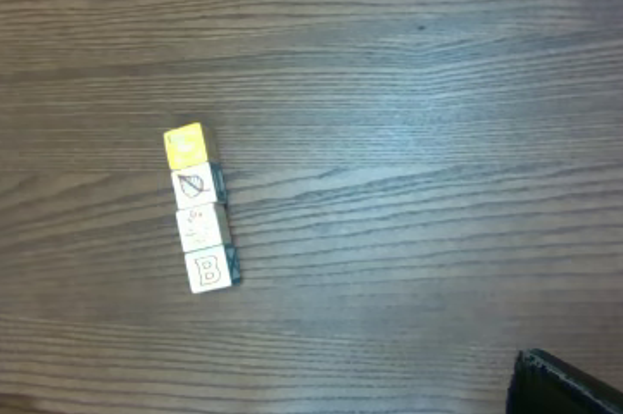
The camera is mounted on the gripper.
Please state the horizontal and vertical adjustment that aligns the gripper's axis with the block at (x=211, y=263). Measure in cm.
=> 1.9 cm to the left; 15.2 cm down
